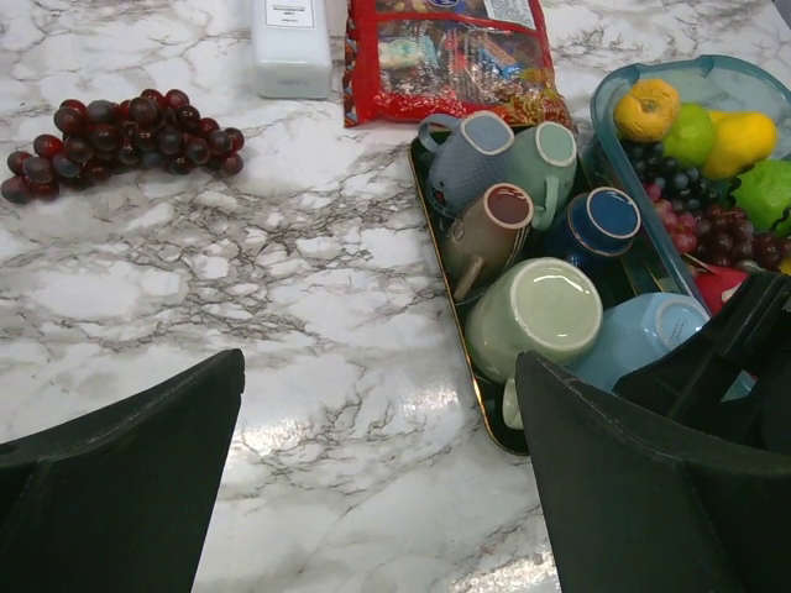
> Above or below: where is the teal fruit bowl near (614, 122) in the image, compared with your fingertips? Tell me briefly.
The teal fruit bowl near (614, 122) appears above the fingertips in the image.
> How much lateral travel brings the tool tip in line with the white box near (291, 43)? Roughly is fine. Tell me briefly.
It comes to 10 cm to the left.
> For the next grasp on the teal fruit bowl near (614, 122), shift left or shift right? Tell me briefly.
Looks like right.
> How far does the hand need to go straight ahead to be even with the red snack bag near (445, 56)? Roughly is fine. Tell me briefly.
Still 43 cm.
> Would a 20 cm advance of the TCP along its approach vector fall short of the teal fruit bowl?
yep
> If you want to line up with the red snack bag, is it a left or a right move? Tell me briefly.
That's right.
